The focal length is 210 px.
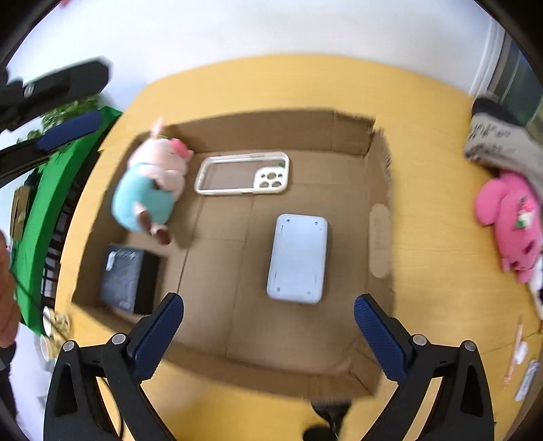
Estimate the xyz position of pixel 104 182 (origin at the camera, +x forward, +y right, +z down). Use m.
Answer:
(0.431, -0.452, -0.140)

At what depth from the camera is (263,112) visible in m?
0.269

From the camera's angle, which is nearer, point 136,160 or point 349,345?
point 349,345

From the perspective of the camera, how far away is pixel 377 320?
81 millimetres

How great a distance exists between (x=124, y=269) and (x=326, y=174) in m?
0.346

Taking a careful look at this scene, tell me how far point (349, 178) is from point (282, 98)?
262mm

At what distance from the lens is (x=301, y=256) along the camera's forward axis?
242 mm

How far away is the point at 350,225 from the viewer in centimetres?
27.2

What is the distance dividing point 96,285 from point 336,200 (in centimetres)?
44.0

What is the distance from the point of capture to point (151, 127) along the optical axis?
18.37 inches

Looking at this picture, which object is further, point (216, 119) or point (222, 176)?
point (222, 176)

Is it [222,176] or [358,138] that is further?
[222,176]

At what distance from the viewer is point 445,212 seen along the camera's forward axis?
25.4 cm

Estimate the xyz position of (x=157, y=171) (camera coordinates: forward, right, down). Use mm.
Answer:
(273, -168, -94)

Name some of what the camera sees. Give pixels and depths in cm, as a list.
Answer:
- cardboard box (382,170): 21.9 cm

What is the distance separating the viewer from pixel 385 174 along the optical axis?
0.211 metres

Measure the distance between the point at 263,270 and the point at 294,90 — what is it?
0.412 m

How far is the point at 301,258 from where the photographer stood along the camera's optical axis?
0.241m
